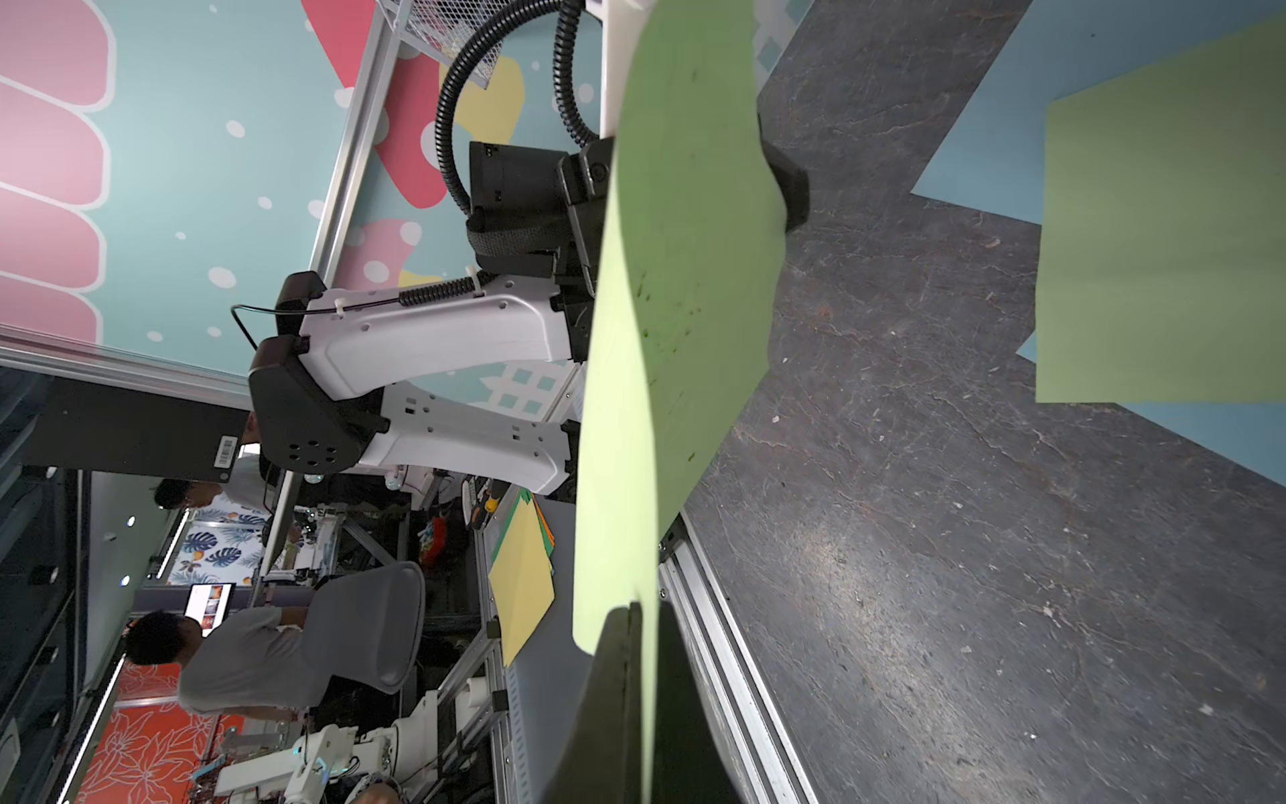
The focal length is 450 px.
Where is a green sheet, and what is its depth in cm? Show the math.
Position in the image: (1163, 236)
Edges: (1161, 61), (1161, 401)
Span in pixels = 401 - 61 = 340 px
Real span ≈ 21.1 cm
Distance = focal length * real span / span in pixels = 450 * 21.1 / 340 = 27.9 cm
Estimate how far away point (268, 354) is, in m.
0.287
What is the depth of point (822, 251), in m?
0.469
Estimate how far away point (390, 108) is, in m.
0.532
